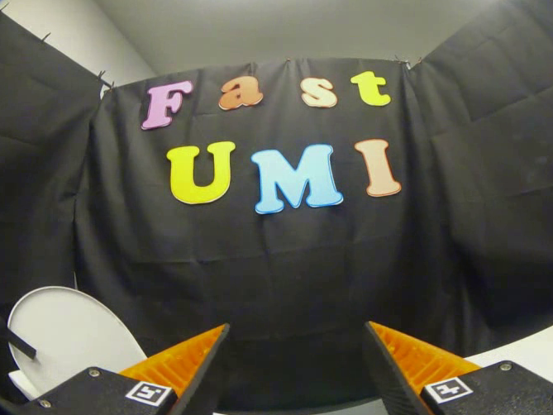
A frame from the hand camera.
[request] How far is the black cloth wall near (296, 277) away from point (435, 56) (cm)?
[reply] 144.2
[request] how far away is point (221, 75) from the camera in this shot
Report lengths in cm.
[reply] 135.0
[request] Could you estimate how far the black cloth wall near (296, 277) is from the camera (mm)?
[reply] 1019
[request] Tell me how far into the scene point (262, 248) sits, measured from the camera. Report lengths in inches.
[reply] 41.5
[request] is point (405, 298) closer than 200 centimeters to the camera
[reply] yes
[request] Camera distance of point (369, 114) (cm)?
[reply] 121.9
